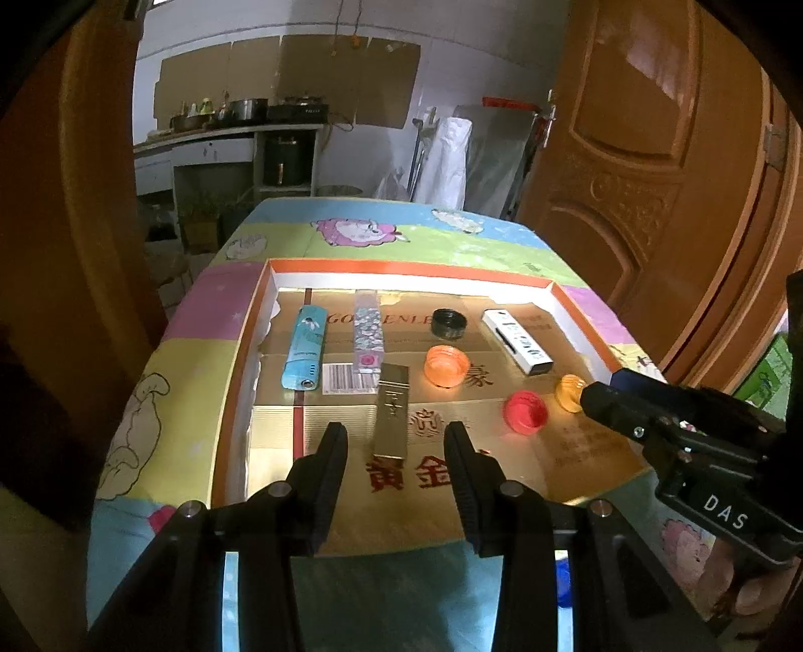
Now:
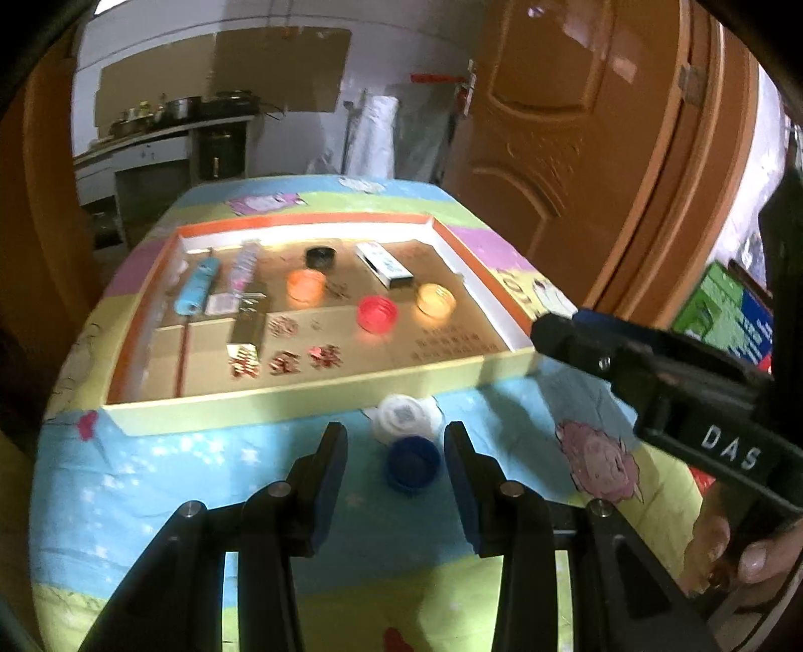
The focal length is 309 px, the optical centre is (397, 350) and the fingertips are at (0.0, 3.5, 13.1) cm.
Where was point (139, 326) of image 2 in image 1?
[235, 398]
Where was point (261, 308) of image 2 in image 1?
[404, 399]
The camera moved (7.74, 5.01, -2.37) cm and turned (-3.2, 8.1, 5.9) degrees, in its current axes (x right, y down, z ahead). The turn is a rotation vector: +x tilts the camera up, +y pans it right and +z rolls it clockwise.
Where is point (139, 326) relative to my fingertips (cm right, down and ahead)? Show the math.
In image 1: (235, 398)
Lens distortion: too large to triangulate
Depth ≈ 16.3 cm
Right of the camera ≈ -18.6 cm
Down from the camera ≈ -1.8 cm
From the fingertips = (right, down, depth) − fingertips = (-18.6, -1.8, 16.3) − (0.0, 3.5, 13.1) = (-18.6, -5.3, 3.2) cm
Between the fingers? no
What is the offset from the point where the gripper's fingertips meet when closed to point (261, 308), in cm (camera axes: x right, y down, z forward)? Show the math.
In image 1: (404, 399)
Lens distortion: too large to triangulate
Depth ≈ 19.6 cm
Right of the camera ≈ -9.4 cm
Down from the camera ≈ -2.9 cm
From the fingertips = (right, down, depth) − fingertips = (-9.4, -2.9, 19.6) − (0.0, 3.5, 13.1) = (-9.4, -6.4, 6.5) cm
Between the fingers? no
